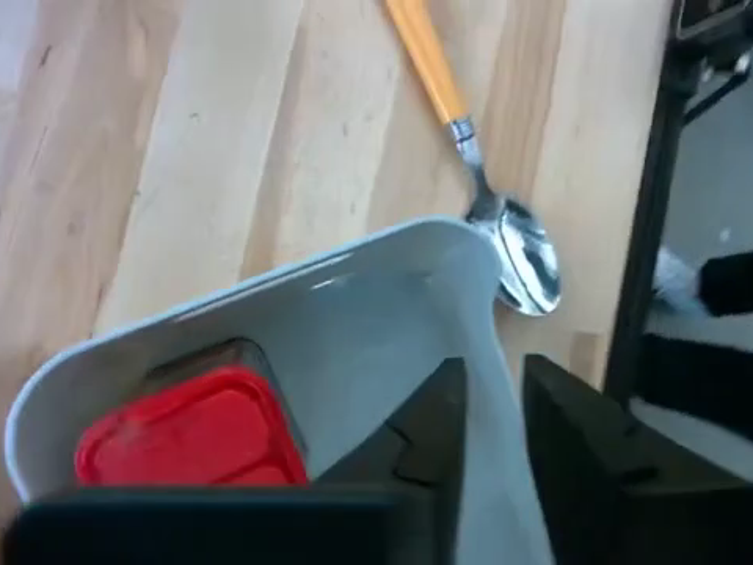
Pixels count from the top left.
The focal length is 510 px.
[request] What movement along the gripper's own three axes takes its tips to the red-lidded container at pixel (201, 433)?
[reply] left: 72 mm, down: 23 mm, forward: 11 mm
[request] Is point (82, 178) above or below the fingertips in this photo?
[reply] above
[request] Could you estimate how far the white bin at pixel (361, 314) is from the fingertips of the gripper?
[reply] about 126 mm
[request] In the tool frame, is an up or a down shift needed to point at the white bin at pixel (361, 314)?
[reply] down
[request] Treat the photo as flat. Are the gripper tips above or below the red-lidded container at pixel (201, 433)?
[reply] above
